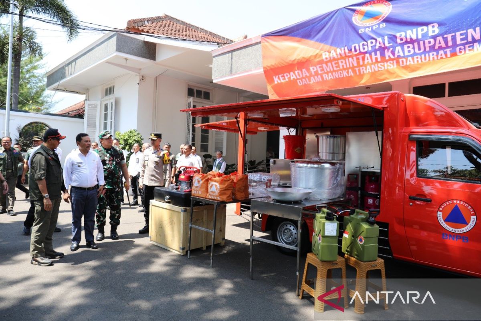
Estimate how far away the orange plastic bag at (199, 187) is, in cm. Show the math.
Edge pixels: (199, 173), (199, 197)
True size: about 35.0 cm
Size in the image = 197 - 173 = 24 px
Focal length: about 330 px
Depth = focal length * true size / size in the image = 330 * 35.0 / 24 = 481.2 cm
